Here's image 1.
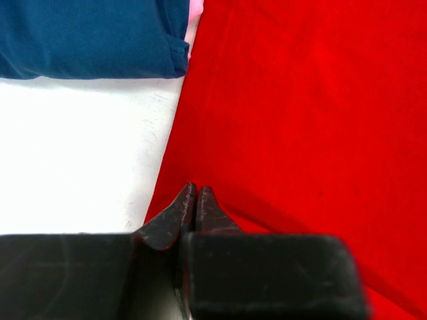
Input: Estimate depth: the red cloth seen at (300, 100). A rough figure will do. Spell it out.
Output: one hundred eighty-seven millimetres
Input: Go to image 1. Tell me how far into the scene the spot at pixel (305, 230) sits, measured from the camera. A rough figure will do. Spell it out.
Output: one hundred ninety-three millimetres
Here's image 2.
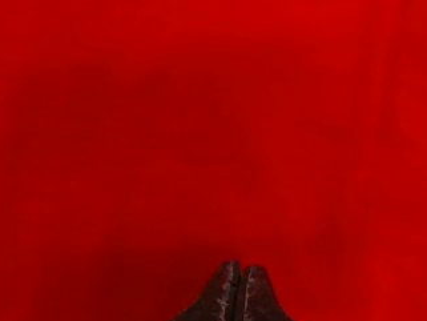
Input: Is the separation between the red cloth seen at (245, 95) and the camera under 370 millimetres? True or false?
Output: true
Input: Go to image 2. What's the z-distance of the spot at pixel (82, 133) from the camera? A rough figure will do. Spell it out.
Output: one hundred sixty-two millimetres
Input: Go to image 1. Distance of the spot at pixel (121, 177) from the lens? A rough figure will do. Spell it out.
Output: two hundred three millimetres
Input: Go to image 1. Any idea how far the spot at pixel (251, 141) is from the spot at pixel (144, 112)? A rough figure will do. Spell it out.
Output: eighty-three millimetres
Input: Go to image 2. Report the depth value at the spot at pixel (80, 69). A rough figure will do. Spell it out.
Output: one hundred fifty-eight millimetres
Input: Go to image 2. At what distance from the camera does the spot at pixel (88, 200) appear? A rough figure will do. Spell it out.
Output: one hundred sixty-six millimetres
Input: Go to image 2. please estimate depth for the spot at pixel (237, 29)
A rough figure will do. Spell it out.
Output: one hundred fifty-five millimetres
